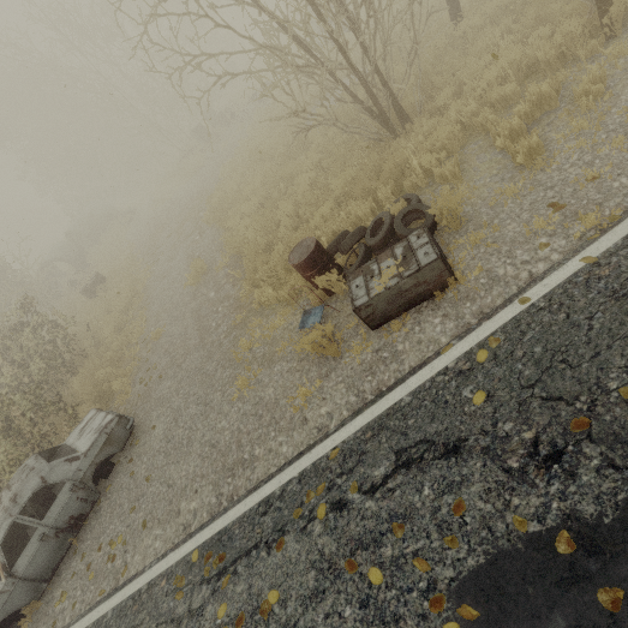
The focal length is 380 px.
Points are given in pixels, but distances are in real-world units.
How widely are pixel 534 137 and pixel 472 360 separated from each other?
10.7 ft

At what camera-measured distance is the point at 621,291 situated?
3248 millimetres

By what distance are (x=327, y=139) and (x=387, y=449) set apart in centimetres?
925

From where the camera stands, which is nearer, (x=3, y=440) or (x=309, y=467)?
(x=309, y=467)

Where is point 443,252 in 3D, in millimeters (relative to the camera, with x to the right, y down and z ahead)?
(1808, -841, 5235)

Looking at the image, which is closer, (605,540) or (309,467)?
(605,540)

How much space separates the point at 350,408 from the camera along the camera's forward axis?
15.4 feet

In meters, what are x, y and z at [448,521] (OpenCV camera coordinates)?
(1.11, 1.71, 3.06)

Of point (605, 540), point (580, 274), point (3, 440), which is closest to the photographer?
point (605, 540)

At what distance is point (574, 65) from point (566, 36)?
0.48 m

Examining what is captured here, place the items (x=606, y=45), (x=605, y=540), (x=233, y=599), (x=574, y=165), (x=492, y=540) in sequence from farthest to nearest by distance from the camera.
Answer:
1. (x=606, y=45)
2. (x=574, y=165)
3. (x=233, y=599)
4. (x=492, y=540)
5. (x=605, y=540)

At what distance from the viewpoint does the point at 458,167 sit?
19.8 feet

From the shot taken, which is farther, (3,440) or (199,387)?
(3,440)

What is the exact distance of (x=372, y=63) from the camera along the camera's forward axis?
22.9 ft

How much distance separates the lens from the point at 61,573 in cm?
689

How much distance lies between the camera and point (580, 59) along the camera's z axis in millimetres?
5843

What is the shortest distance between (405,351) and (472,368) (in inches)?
40.3

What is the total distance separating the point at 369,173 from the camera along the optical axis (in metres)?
7.93

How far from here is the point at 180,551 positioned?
16.5ft

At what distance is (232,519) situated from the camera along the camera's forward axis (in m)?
4.76

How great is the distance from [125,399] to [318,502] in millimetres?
7681

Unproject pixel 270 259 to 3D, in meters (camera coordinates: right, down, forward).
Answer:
(-0.85, -1.09, 7.92)
